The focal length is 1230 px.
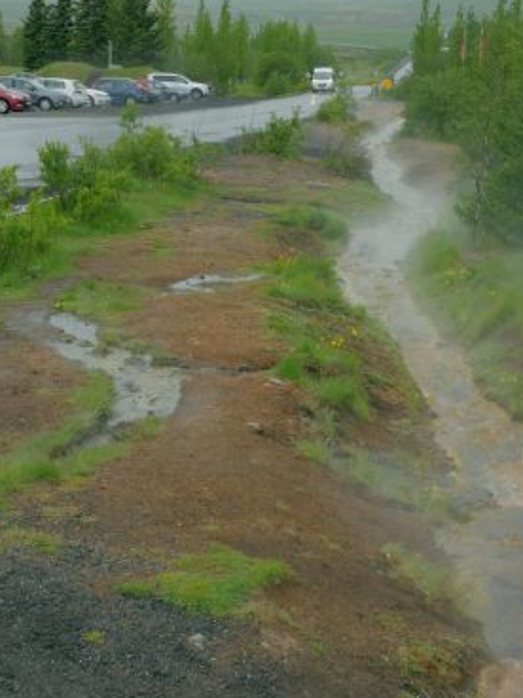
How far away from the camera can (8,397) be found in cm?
1275

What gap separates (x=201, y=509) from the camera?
1000cm

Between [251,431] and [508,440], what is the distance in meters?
3.64

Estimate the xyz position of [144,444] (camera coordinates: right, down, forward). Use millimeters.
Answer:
(-1062, 876, 11573)

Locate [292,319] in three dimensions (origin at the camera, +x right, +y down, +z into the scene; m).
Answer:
(0.46, -0.43, 17.75)

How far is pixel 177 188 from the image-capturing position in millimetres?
31379

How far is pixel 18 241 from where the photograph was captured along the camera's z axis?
19.3m

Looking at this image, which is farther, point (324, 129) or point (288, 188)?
point (324, 129)

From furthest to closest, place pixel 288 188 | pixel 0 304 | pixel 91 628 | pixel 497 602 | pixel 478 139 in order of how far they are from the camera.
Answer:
pixel 288 188, pixel 478 139, pixel 0 304, pixel 497 602, pixel 91 628

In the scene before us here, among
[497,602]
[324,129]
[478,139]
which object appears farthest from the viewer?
[324,129]

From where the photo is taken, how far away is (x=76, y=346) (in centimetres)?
1561

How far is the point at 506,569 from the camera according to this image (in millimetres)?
10640

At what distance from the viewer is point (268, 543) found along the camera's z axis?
9502 millimetres

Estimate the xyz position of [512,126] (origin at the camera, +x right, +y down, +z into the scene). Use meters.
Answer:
(5.00, -4.45, 23.99)

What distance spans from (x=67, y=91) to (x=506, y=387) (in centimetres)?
5414

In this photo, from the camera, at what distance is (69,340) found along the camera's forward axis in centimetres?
1586

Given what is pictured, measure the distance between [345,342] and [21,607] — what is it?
31.8ft

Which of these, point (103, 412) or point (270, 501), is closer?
point (270, 501)

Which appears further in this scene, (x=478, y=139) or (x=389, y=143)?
(x=389, y=143)

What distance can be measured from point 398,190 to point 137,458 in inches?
1203

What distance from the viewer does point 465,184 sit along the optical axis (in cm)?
3314

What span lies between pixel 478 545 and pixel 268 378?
4036 millimetres

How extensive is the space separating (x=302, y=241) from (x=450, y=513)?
15.3 m
